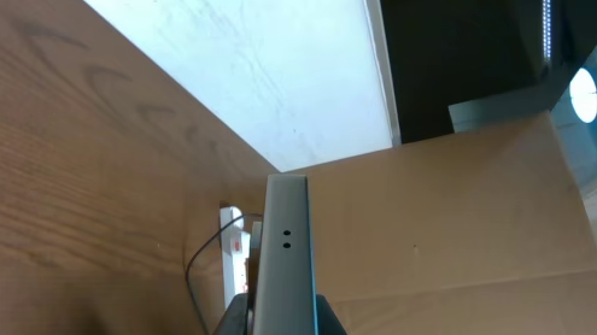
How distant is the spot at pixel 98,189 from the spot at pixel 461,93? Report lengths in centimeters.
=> 89.3 cm
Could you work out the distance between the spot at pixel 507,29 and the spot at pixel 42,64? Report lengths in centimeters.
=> 82.6 cm
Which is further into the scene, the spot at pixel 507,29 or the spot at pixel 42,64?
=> the spot at pixel 507,29
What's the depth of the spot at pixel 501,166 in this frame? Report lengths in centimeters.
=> 104.8 cm
